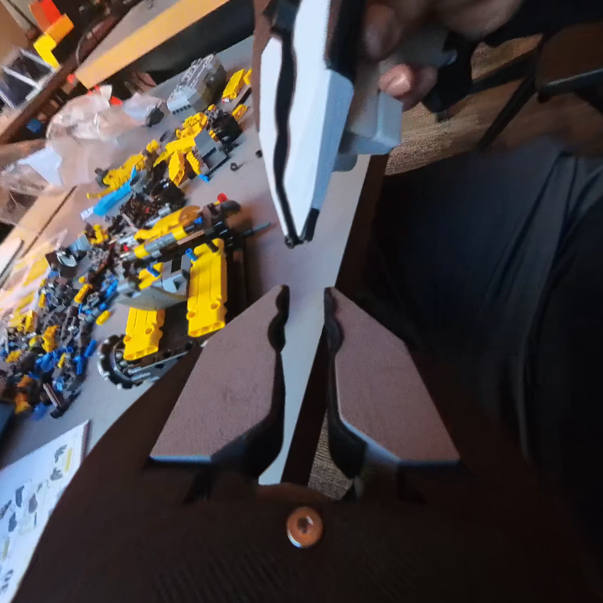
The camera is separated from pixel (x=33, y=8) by 351 centimeters.
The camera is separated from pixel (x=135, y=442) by 7 centimeters.
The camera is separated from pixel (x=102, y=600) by 4 centimeters.
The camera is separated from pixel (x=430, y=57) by 18 centimeters.
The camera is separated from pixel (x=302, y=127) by 13 centimeters.
